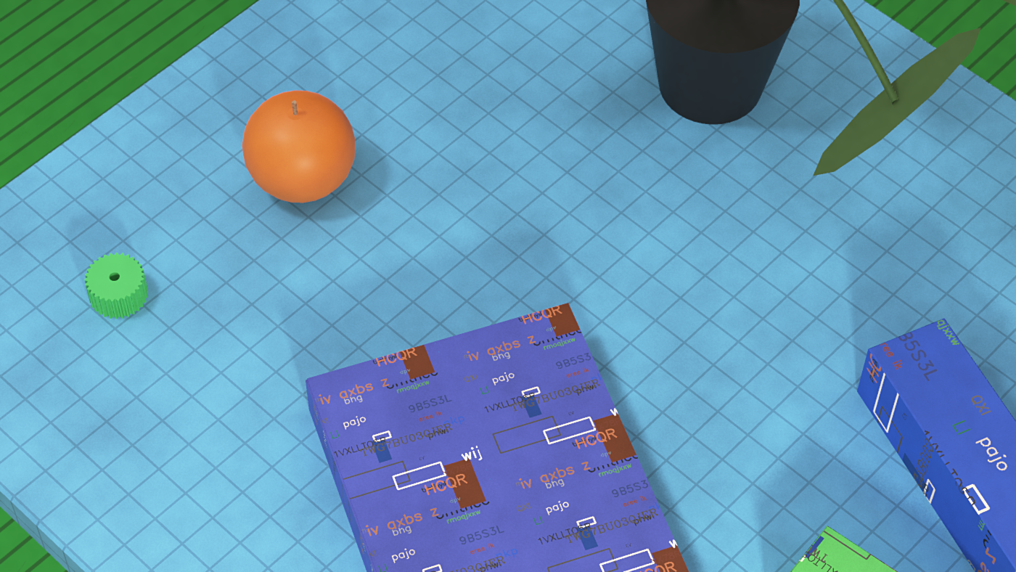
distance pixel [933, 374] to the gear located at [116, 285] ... 45 cm
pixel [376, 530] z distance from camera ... 114 cm
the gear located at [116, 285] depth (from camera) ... 124 cm
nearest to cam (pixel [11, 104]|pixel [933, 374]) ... pixel [933, 374]
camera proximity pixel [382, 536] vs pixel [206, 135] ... pixel [382, 536]
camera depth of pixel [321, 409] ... 118 cm
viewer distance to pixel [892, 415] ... 119 cm
